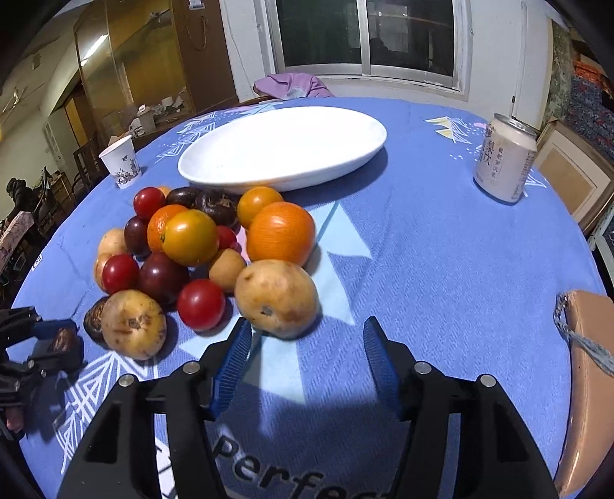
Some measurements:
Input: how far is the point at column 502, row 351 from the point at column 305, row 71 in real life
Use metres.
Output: ~1.604 metres
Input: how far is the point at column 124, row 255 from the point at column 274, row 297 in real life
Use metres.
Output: ~0.117 metres
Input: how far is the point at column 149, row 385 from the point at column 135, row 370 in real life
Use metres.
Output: ~0.093 metres
